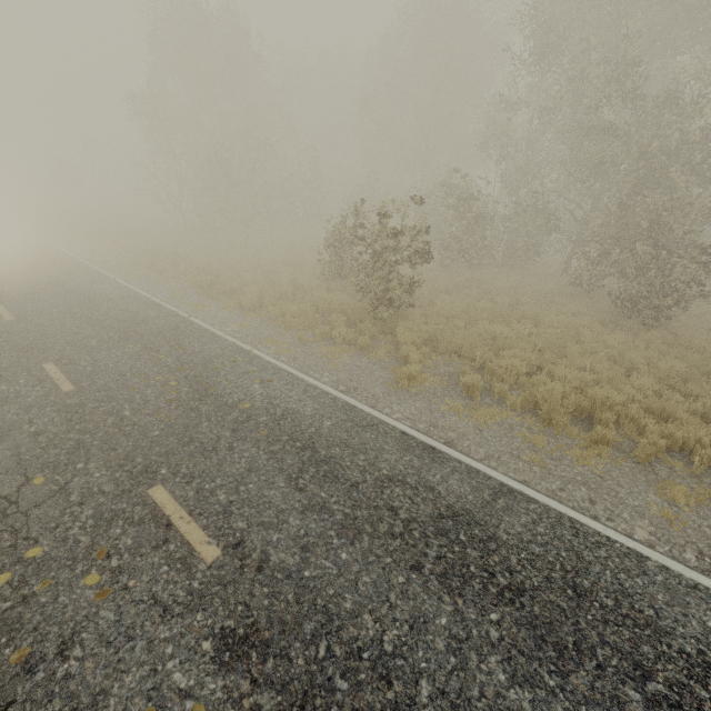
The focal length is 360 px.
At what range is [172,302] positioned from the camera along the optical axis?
12164 millimetres

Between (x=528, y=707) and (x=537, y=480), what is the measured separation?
10.5 ft

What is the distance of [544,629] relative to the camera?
140 inches

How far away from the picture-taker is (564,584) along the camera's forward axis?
398 centimetres

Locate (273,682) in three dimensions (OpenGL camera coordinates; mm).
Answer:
(-696, -2790, -3031)

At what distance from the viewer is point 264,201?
2522cm

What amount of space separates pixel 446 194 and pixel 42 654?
18271mm

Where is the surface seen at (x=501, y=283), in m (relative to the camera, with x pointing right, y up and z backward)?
(6.63, 3.25, -16.14)

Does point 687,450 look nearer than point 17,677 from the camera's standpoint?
No

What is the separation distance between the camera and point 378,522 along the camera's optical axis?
14.9 ft

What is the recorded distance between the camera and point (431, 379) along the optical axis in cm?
841

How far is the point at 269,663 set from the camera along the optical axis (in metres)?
3.15

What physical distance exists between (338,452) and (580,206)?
18.1m

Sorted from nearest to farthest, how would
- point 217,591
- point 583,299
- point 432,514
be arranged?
1. point 217,591
2. point 432,514
3. point 583,299

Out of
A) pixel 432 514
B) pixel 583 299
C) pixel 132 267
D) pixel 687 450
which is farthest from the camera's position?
pixel 132 267

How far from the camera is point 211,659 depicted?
316 cm

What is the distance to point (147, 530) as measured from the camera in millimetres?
4230

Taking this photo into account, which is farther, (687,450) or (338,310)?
(338,310)

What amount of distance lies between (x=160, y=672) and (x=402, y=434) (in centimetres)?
429

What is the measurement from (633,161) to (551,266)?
8.77 m

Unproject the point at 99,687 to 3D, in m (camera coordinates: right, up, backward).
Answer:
(-2.13, -2.76, -2.96)

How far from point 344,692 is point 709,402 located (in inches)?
369

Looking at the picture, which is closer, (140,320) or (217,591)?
(217,591)
